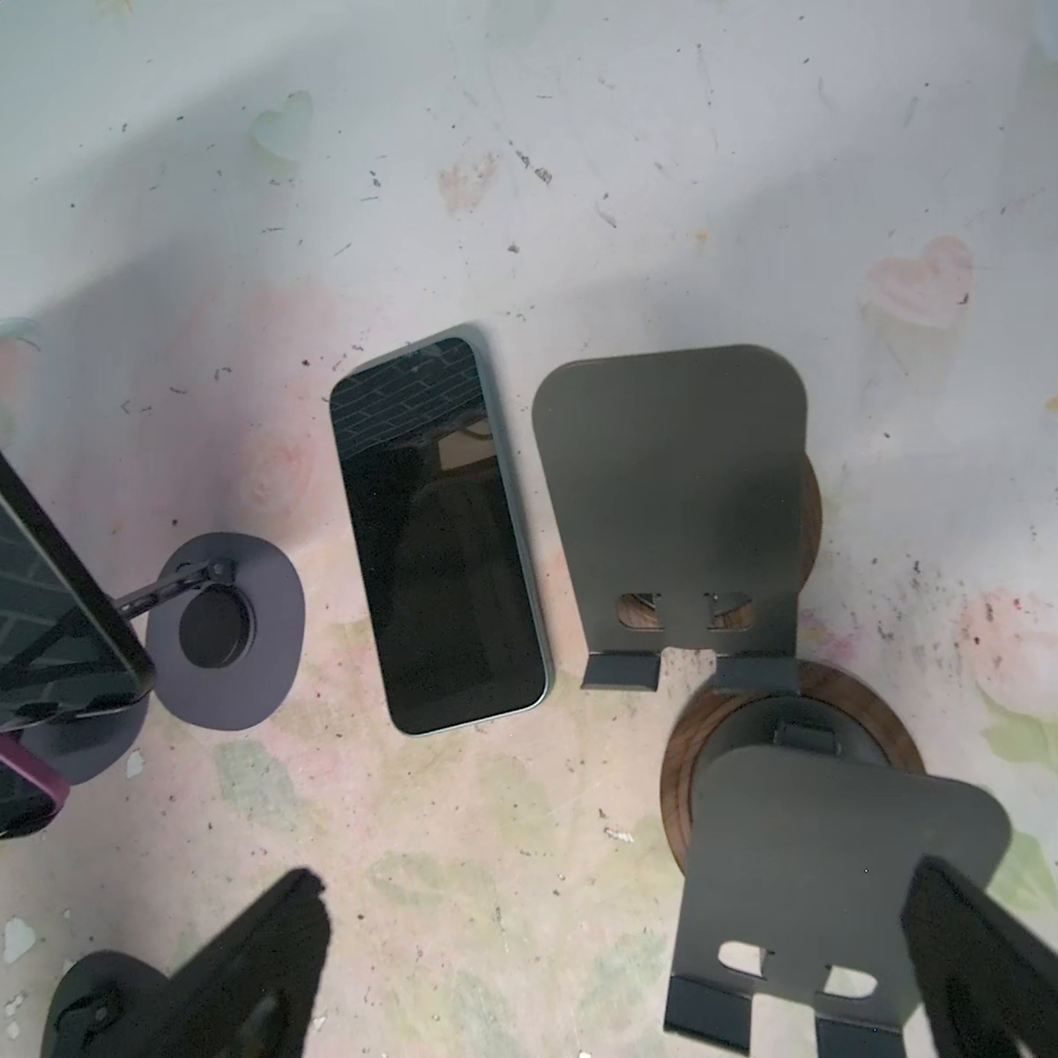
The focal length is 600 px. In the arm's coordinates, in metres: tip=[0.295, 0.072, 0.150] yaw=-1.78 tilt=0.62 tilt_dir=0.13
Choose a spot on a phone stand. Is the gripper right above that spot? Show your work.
Phone stand: at (672, 435)
Spot straight below the gripper: (681, 738)
Gap right in the image: about 0.007 m
Gap up in the image: about 0.083 m
Image right, in the arm's axes = (cos(yaw), sin(yaw)) = (cos(-1.78), sin(-1.78)) = (-0.208, -0.978)
Image up, in the arm's axes = (-sin(yaw), cos(yaw)) = (0.978, -0.208)
Move = gap right * image right + gap up * image up = 0.007 * (-0.208, -0.978) + 0.083 * (0.978, -0.208) = (0.080, -0.024) m
Target = tip + move = (0.295, 0.072) + (0.080, -0.024) = (0.375, 0.048) m
Length of the move = sqrt(0.080^2 + (-0.024)^2) = 0.084 m
Lined up (within 0.02 m)? 0.084 >= 0.02, so no
